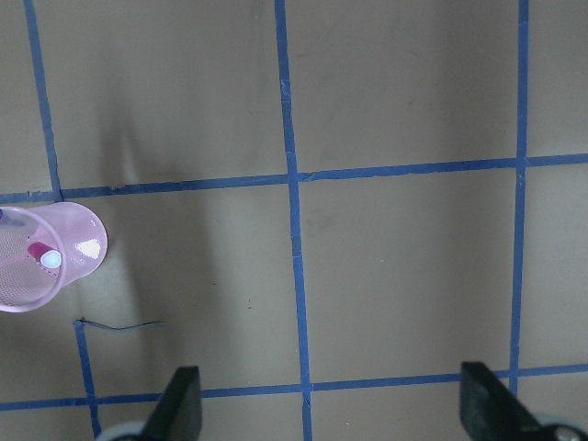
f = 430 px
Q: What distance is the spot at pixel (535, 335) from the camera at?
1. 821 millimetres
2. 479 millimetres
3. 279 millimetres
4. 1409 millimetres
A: 2.
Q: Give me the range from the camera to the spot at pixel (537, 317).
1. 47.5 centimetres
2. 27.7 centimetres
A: 1.
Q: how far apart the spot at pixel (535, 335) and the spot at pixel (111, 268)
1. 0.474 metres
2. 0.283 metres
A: 1.
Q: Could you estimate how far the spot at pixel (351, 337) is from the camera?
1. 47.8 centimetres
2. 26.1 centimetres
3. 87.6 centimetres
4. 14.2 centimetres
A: 1.
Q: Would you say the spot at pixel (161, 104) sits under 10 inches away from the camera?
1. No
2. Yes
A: 1.
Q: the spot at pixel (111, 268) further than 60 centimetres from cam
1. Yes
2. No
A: 2.
